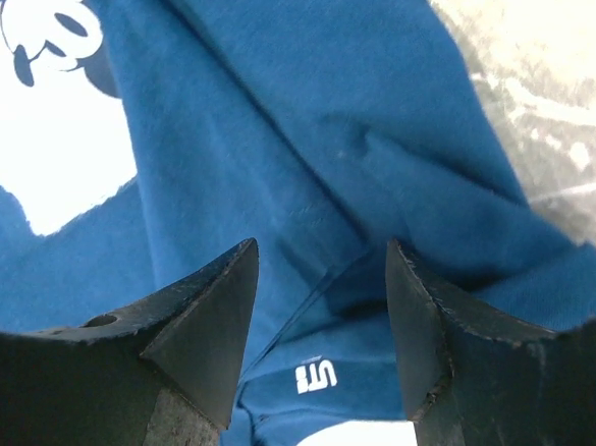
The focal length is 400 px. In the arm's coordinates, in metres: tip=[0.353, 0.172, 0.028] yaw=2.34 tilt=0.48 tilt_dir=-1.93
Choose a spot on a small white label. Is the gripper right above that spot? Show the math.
Small white label: at (314, 375)
Going straight down, the gripper lands at: (319, 249)
Offset right in the picture ≈ -0.005 m
Offset up in the picture ≈ -0.073 m
Picture right, in the arm's axes = (cos(yaw), sin(yaw)) = (cos(2.34), sin(2.34)) = (-0.696, 0.718)
Picture up, in the arm's axes = (-sin(yaw), cos(yaw)) = (-0.718, -0.696)
Move = offset right × picture right + offset up × picture up = -0.005 × (-0.696, 0.718) + (-0.073) × (-0.718, -0.696) = (0.056, 0.047) m
Goal = tip + move = (0.353, 0.172) + (0.056, 0.047) = (0.409, 0.219) m
Distance to move = √(0.056² + 0.047²) = 0.073 m
Lined up (within 0.02 m)? 0.073 ≥ 0.02, so no
